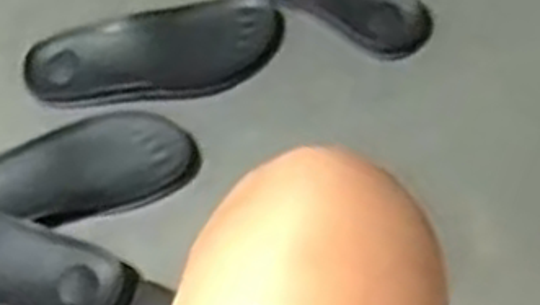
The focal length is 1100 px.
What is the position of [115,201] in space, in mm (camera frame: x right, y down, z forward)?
(-130, 41, 945)

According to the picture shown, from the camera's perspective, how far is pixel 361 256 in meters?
0.418

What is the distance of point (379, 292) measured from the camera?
1.383ft

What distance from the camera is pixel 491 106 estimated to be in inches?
36.47

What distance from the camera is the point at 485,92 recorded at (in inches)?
36.87

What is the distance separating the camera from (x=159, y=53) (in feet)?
3.307

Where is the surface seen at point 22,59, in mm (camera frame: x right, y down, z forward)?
(-227, -86, 1022)

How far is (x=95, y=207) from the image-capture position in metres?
0.943

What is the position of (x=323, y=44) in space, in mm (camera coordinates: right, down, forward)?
(48, -97, 985)

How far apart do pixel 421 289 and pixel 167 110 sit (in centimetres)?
57.2

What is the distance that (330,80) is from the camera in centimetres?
97.3

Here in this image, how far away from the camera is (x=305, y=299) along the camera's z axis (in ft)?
1.357

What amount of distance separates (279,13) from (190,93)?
0.110 meters

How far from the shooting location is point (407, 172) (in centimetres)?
93.4

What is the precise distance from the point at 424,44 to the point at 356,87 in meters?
0.075
